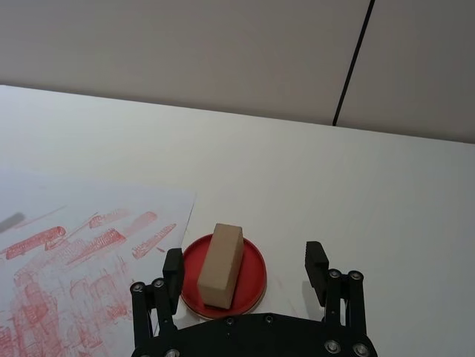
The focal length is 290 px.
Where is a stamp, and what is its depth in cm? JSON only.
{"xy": [221, 262], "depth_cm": 18.8}
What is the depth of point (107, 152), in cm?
31.5
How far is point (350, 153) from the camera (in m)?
0.317
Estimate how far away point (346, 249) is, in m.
0.243
